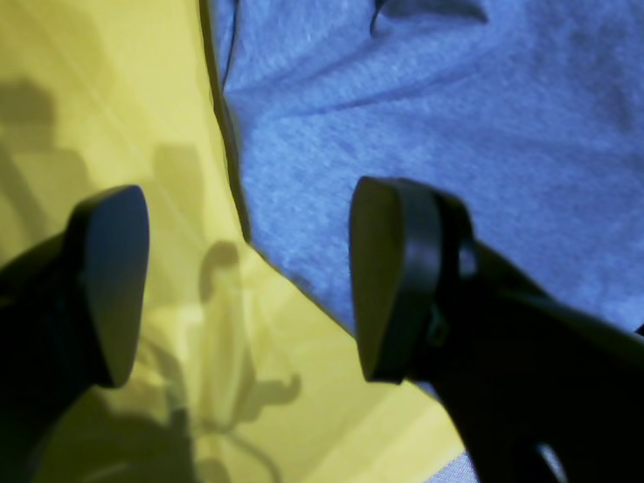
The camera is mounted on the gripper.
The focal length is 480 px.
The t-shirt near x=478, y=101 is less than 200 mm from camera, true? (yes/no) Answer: No
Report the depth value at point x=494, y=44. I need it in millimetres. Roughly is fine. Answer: 299
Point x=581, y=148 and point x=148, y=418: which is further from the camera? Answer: point x=581, y=148
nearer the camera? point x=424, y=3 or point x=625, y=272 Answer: point x=424, y=3
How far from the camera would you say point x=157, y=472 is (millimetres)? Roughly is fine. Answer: 270
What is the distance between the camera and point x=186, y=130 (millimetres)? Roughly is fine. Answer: 259
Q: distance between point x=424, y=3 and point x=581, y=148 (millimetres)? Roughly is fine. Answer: 137
